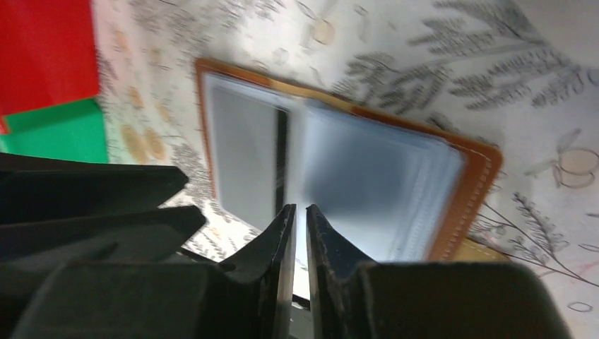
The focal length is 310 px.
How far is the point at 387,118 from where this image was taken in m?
0.123

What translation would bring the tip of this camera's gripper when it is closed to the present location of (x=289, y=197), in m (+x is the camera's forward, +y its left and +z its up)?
(0.020, 0.007, 0.005)

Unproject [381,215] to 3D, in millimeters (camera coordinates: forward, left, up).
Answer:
(136, -35, -19)

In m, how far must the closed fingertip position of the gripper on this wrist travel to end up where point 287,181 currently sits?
0.023

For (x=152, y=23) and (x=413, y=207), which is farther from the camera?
(x=152, y=23)

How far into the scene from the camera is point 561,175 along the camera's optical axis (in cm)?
9.7

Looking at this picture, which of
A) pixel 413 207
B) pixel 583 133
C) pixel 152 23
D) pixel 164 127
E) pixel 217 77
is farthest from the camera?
pixel 164 127

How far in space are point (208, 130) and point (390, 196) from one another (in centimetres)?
12.0

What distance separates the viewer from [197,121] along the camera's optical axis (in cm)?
20.5

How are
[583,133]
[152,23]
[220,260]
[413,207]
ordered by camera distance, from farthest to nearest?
[220,260]
[152,23]
[413,207]
[583,133]

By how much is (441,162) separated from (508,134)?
0.023 metres

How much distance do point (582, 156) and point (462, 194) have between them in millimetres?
36

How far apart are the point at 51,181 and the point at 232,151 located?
87 millimetres

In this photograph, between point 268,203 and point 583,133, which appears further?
point 268,203

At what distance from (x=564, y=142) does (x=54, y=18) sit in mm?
294

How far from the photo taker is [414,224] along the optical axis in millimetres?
128

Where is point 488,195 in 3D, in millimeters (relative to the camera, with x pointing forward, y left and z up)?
(113, -69, -9)

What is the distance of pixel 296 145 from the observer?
0.496 feet

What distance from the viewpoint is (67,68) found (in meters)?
0.237

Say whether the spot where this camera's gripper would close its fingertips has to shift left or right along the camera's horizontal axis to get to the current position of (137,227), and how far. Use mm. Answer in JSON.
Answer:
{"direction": "left", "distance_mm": 64}

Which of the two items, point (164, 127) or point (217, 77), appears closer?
point (217, 77)

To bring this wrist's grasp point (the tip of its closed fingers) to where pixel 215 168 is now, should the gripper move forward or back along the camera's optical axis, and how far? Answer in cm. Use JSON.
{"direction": "forward", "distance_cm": 4.8}

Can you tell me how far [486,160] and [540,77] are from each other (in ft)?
0.098

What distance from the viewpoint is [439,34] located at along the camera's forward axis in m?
0.100

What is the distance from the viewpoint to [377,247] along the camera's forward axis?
144mm

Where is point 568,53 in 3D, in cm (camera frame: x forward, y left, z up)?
(8.4, -7.4, 3.3)

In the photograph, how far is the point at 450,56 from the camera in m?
0.101
